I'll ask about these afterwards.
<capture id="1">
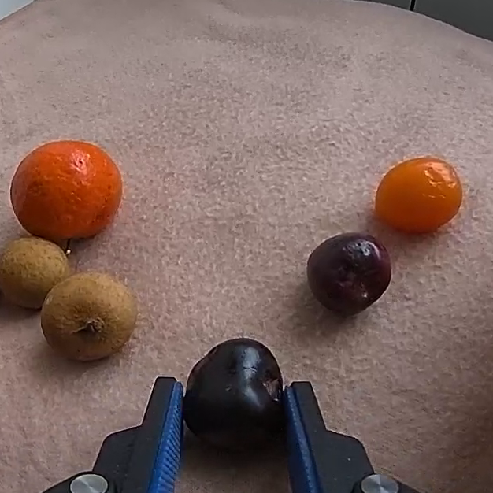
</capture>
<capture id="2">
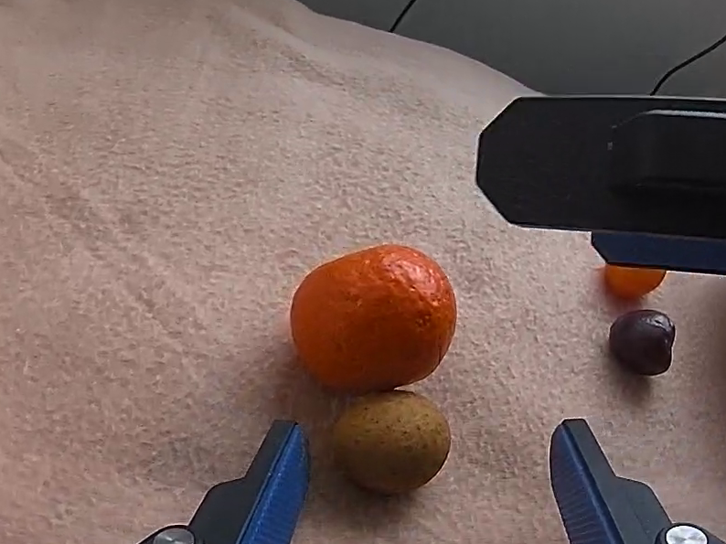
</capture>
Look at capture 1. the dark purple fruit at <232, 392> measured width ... 0.9 inches
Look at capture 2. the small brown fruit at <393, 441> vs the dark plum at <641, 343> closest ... the small brown fruit
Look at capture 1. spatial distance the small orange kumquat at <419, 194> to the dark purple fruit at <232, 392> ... 3.2 inches
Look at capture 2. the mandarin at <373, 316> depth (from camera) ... 4.8 inches
